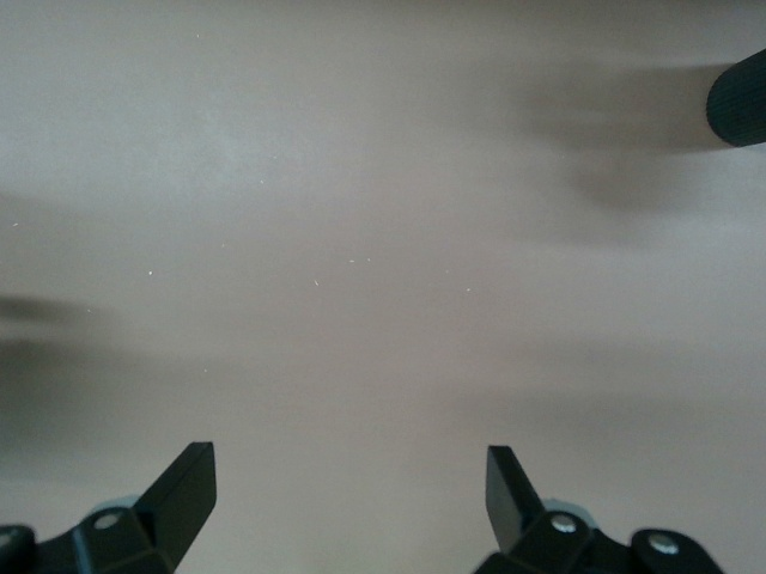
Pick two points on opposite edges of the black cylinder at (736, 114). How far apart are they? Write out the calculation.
Physical size ≈ 8.5 cm
Edge pixels: (736, 65), (736, 145)
Size in pixels = 145 − 65 = 80 px
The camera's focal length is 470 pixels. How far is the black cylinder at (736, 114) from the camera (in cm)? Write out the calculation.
Distance from the camera = focal length × physical size ÷ size in pixels = 470 × 8.5 ÷ 80 = 49.9 cm
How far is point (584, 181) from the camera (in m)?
0.558
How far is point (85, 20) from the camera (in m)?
0.563
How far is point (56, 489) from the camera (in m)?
0.661
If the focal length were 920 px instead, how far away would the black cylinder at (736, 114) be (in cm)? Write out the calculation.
Distance from the camera = focal length × physical size ÷ size in pixels = 920 × 8.5 ÷ 80 = 97.8 cm
